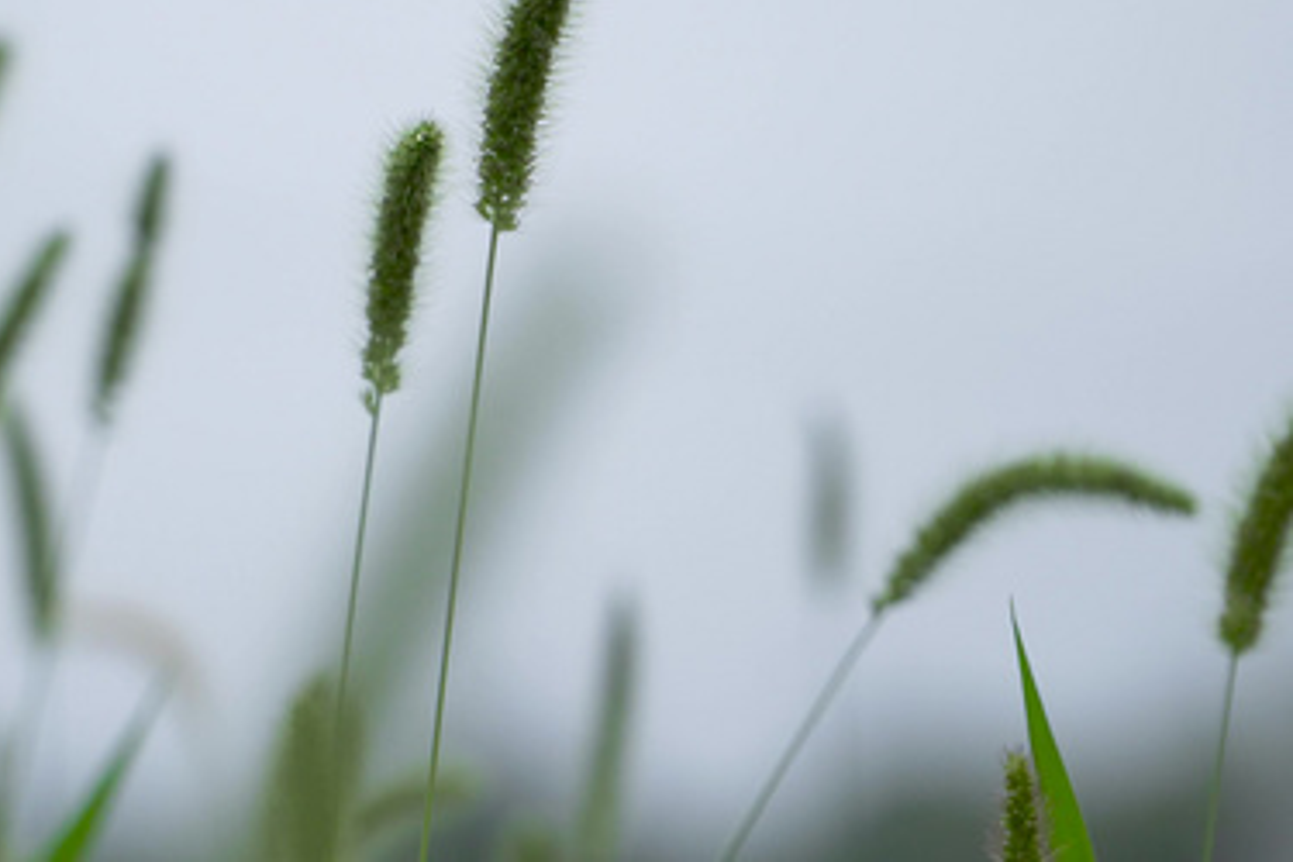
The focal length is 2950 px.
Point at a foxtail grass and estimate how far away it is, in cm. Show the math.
Position in the image: (387, 322)
Edges: (332, 818), (422, 122)
Size in the image = sqrt((422 - 332)^2 + (818 - 122)^2) = 702 px
Real size ≈ 12.5 cm
Distance = focal length * real size / size in the image = 2950 * 12.5 / 702 = 52.5 cm
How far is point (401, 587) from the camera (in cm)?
60.8
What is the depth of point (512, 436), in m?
0.64
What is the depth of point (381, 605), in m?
0.60
